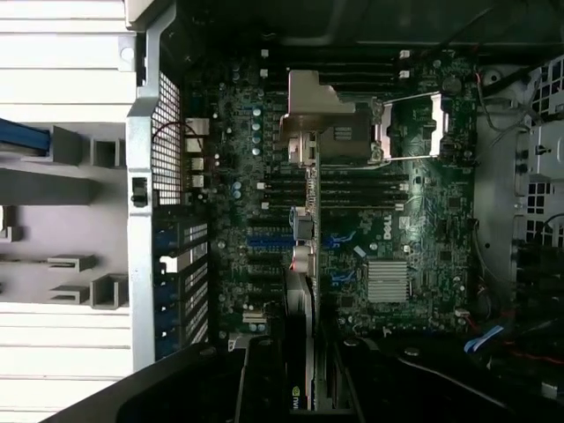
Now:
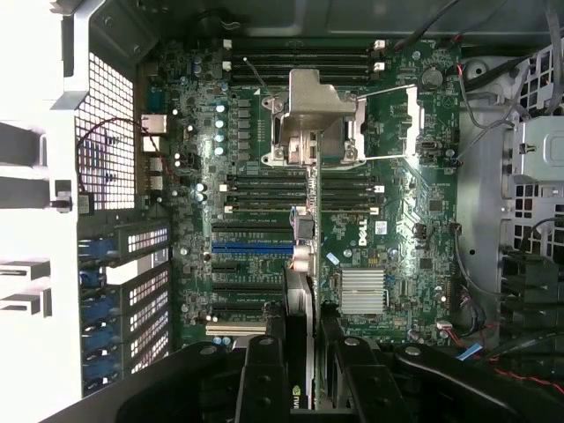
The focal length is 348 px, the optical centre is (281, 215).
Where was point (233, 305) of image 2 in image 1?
[267, 295]
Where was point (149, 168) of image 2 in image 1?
[191, 168]
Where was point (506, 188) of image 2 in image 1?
[518, 186]
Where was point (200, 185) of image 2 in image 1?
[238, 183]
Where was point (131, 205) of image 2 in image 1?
[178, 202]
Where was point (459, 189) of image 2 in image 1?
[476, 187]
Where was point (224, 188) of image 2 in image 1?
[261, 185]
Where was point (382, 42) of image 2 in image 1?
[407, 52]
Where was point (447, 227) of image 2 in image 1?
[465, 222]
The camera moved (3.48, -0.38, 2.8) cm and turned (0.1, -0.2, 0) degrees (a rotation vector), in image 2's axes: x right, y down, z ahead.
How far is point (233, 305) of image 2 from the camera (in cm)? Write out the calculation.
In image 1: (267, 295)
Lens distortion: small
Corrected for the turn = (267, 295) rotated by (-0.1, 0.2, 0) degrees = (268, 296)
Disparity in x = 268 - 233 = 35 px
Pixels from centre = 268 - 281 = -13 px
Depth = (focal length · move right - pixels from centre · move ahead) / disparity = (348 · 3.48 - (-13) · 2.8) / 35 = (1211.04 - (-36.4)) / 35 = 1247.44 / 35 = 35.6 cm
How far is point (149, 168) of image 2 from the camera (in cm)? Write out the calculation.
In image 1: (191, 168)
Lens distortion: small
Corrected for the turn = (191, 168) rotated by (-0.1, 0.2, 0) degrees = (192, 169)
Disparity in x = 192 - 149 = 43 px
Pixels from centre = 192 - 281 = -89 px
Depth = (focal length · move right - pixels from centre · move ahead) / disparity = (348 · 3.48 - (-89) · 2.8) / 43 = (1211.04 - (-249.2)) / 43 = 1460.24 / 43 = 34.0 cm
